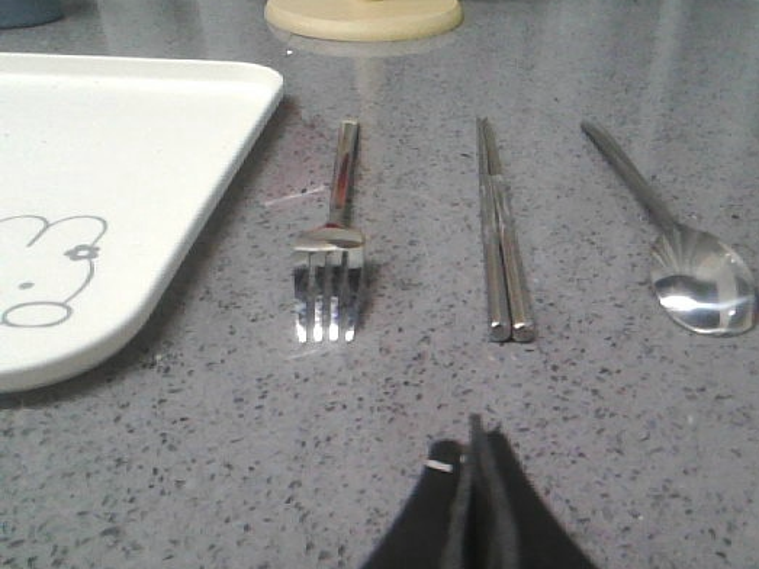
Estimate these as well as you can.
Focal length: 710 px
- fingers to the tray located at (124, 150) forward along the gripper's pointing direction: 23.6 centimetres
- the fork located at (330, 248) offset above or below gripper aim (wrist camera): 0.4 centimetres up
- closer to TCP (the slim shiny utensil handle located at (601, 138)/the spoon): the spoon
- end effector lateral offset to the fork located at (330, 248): 4.6 centimetres left
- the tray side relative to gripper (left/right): left
